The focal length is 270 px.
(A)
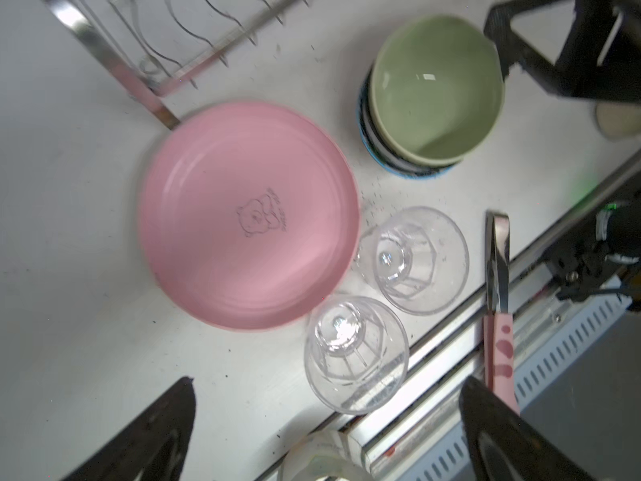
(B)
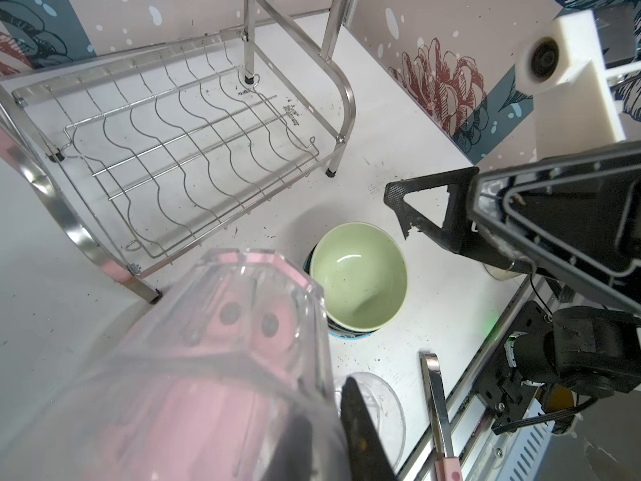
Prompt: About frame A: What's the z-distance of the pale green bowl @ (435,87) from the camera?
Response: About 26.0 cm.

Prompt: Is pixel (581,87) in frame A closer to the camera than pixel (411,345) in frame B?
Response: Yes.

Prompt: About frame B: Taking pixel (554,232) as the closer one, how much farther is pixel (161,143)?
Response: About 27.8 cm.

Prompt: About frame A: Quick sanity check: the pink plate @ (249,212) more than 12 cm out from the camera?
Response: Yes.

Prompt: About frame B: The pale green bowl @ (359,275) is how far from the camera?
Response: About 35.1 cm.

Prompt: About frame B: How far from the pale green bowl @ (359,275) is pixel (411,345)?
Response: About 13.1 cm.

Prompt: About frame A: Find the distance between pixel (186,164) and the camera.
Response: About 25.5 cm.

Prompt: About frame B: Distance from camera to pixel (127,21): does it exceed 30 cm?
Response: Yes.

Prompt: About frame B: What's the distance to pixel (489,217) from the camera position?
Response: About 10.9 cm.

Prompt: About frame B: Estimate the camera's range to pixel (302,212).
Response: About 42.4 cm.

